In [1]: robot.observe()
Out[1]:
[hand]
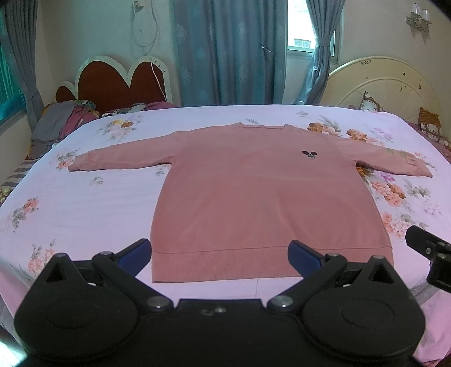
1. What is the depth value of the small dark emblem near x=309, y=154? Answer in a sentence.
I'd estimate 575 mm.
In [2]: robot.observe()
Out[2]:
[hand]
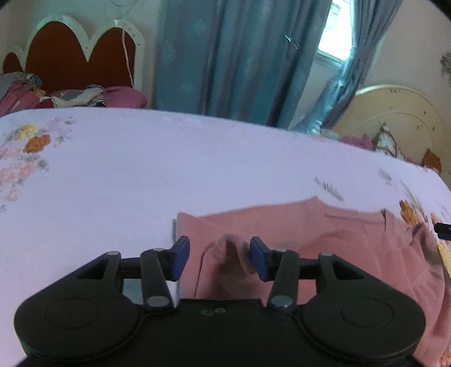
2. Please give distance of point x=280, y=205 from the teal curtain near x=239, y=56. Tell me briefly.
Around 1060 mm, point to point.
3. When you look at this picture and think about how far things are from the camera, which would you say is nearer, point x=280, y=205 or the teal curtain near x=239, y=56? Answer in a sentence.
Point x=280, y=205 is closer to the camera.
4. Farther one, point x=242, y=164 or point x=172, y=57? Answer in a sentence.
Point x=172, y=57 sits farther back.
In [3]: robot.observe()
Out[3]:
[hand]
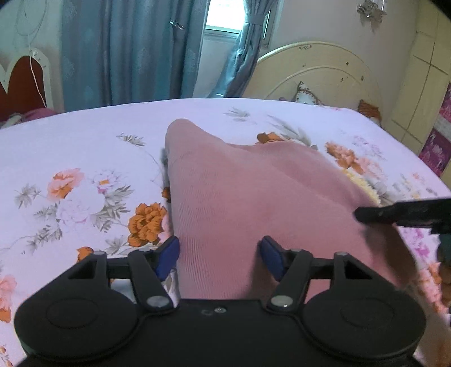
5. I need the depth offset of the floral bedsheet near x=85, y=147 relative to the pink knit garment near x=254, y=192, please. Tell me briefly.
89 mm more distance.
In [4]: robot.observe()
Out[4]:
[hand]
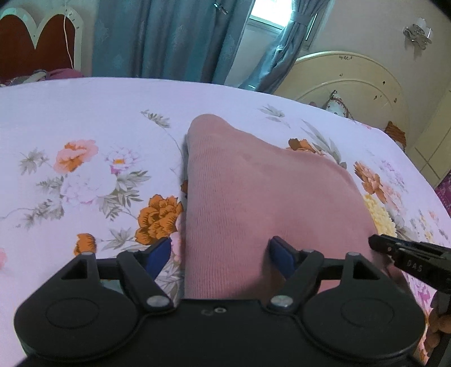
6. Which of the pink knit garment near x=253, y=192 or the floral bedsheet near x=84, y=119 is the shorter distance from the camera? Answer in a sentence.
The closer one is the pink knit garment.
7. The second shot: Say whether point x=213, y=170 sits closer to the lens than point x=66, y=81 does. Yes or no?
yes
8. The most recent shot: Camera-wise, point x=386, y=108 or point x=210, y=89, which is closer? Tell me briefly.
Point x=210, y=89.
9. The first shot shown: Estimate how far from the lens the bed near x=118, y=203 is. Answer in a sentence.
Its depth is about 455 mm.
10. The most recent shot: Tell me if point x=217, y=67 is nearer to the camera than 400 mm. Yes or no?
no
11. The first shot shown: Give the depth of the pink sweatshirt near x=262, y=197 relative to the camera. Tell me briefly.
Approximately 443 mm.
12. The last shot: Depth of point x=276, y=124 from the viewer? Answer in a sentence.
The camera is 371 mm from point x=276, y=124.
